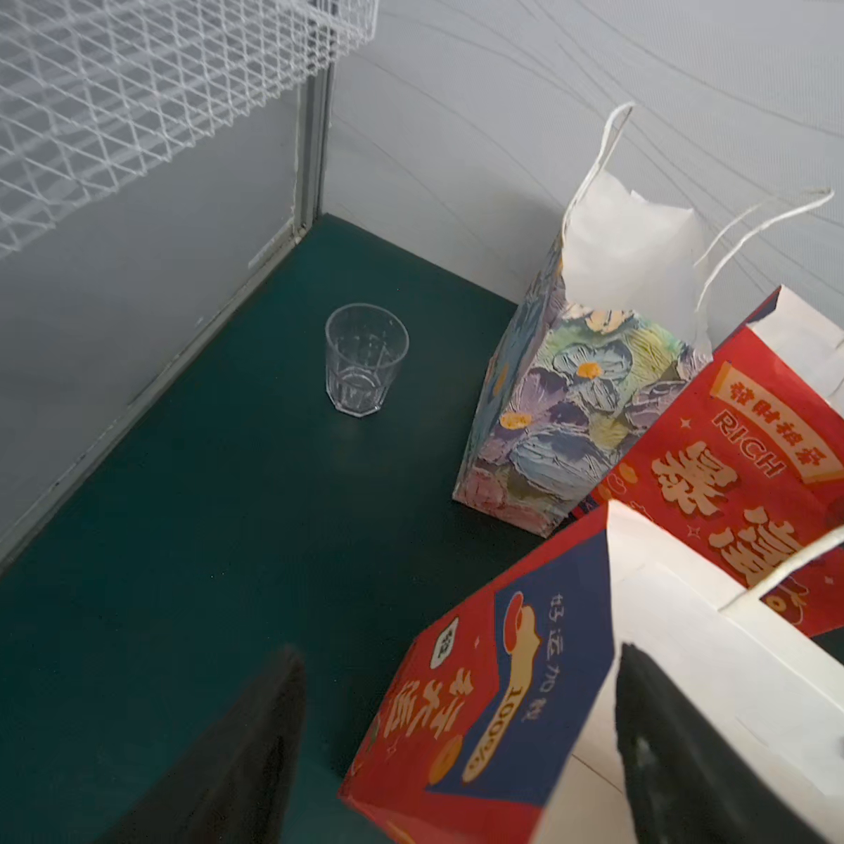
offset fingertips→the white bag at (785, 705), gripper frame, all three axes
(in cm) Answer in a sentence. The white bag at (785, 705) is 13.9 centimetres to the right, 10.7 centimetres down and 6.2 centimetres forward.
